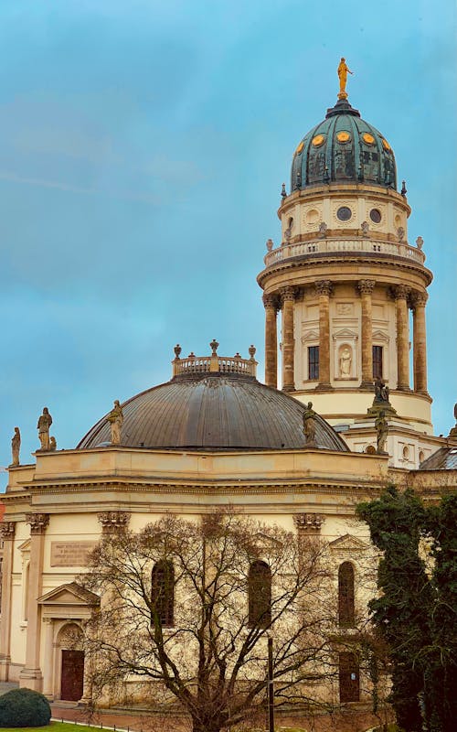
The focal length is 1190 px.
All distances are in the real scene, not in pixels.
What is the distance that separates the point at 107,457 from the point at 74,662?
917 centimetres

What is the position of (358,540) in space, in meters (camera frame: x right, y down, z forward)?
(5.92, 7.91, 54.03)

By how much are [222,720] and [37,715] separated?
11.1m

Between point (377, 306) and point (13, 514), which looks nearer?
point (13, 514)

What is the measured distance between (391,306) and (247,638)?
3980 centimetres

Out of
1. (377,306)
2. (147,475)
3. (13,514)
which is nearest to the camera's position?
(147,475)

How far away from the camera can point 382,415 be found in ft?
208

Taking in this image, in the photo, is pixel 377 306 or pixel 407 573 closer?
pixel 407 573

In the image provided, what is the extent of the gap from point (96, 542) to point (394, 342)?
98.5 feet

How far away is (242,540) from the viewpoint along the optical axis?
43125mm

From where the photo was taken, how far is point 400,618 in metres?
43.3

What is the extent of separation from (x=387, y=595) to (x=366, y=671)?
12.7 feet

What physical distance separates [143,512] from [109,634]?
21.3 feet

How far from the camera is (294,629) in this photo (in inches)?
1836

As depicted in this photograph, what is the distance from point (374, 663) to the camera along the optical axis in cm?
4472

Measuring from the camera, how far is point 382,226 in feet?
256

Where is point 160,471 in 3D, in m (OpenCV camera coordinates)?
(-3.08, 4.77, 53.78)

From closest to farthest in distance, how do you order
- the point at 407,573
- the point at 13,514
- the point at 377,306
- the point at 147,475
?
the point at 407,573 < the point at 147,475 < the point at 13,514 < the point at 377,306

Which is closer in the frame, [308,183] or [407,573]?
[407,573]

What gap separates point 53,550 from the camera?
5466 cm

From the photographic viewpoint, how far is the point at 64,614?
52.8 m

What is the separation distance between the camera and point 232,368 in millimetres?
62344

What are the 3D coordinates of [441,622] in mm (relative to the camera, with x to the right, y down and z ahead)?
(7530, 9085, 42156)
